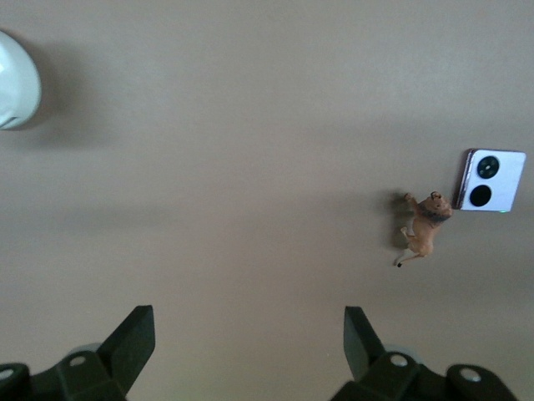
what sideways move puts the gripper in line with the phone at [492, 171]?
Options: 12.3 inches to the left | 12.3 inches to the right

12.3 inches to the right

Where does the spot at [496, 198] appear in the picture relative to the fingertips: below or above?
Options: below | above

above

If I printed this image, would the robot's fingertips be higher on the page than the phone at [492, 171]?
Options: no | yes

no

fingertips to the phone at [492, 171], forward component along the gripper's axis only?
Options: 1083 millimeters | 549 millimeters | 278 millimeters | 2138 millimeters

278 millimeters

